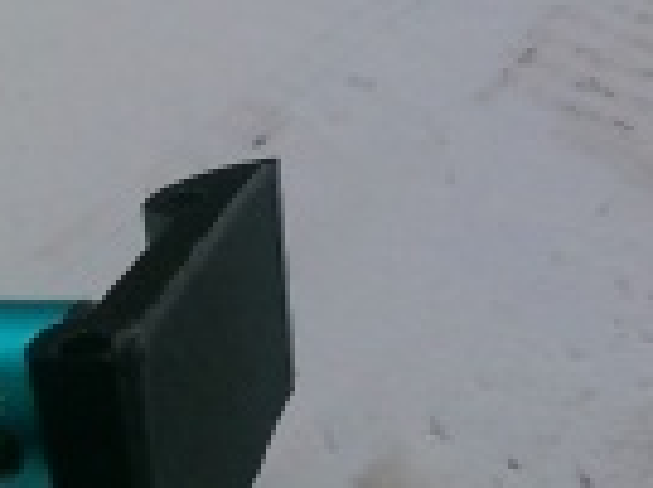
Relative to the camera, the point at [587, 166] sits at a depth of ten inches.
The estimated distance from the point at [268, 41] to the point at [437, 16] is two inches.
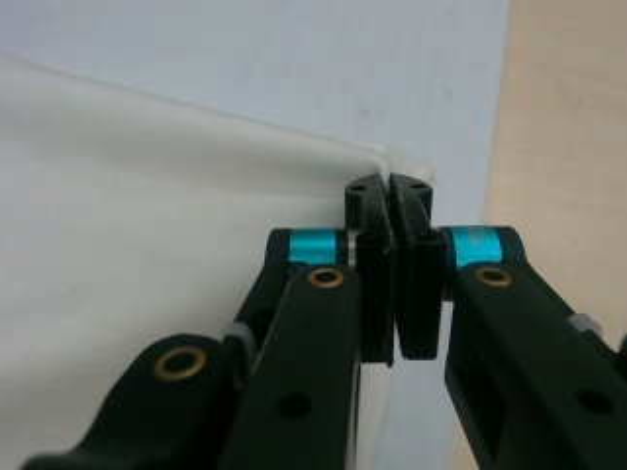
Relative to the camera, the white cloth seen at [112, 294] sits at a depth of six inches.
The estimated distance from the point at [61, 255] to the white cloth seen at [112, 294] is one inch.
